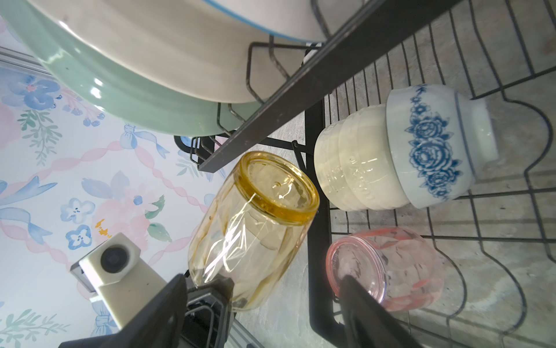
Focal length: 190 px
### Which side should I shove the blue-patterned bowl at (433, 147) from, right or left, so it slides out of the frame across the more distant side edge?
right

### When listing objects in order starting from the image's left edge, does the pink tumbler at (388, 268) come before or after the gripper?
after

